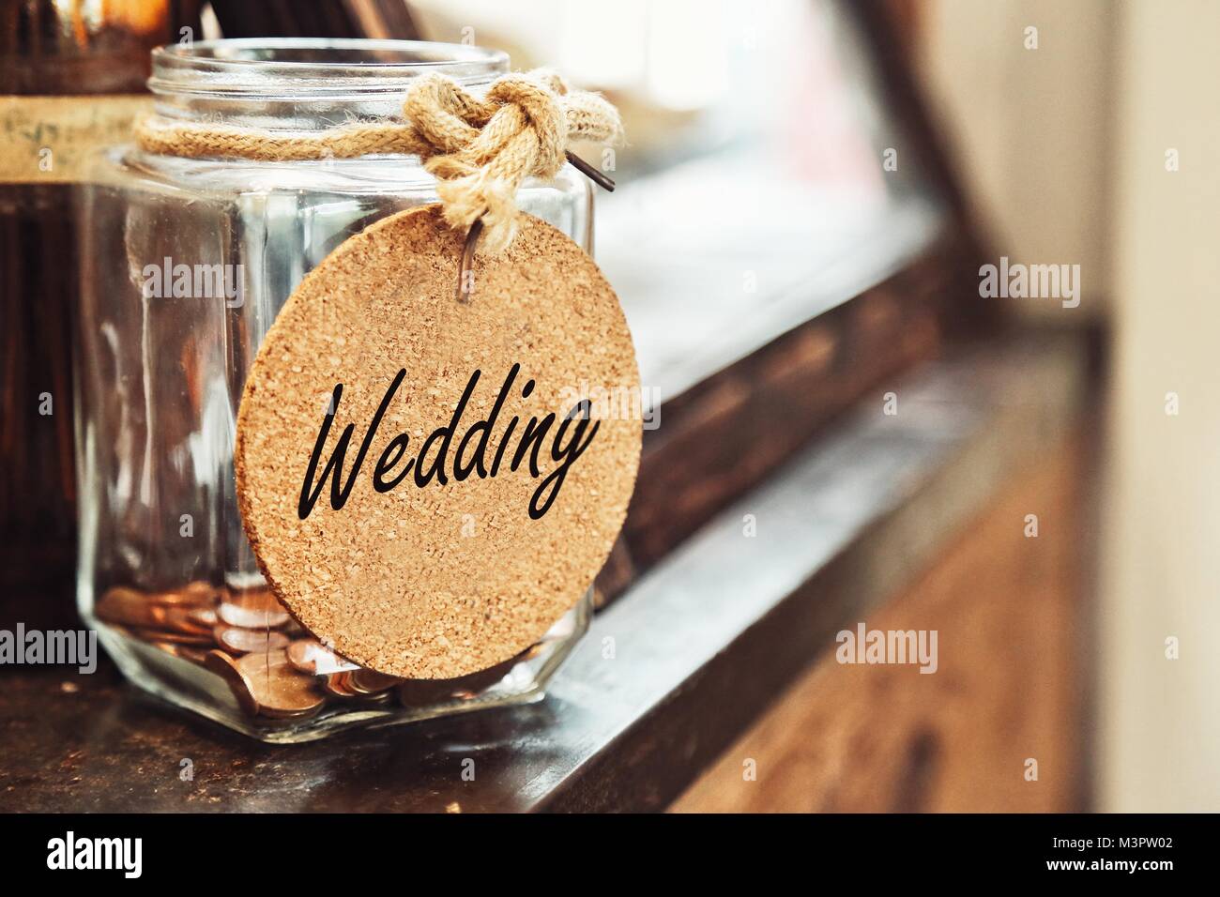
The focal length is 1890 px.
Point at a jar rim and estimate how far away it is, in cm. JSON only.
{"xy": [313, 65], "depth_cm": 37.6}
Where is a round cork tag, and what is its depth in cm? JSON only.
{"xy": [440, 445], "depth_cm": 37.7}
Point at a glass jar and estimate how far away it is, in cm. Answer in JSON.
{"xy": [207, 357], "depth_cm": 37.8}
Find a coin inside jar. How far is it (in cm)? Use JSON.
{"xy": [279, 685], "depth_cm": 37.9}
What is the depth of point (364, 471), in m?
0.369
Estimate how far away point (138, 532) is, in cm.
39.8
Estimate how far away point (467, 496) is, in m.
0.383
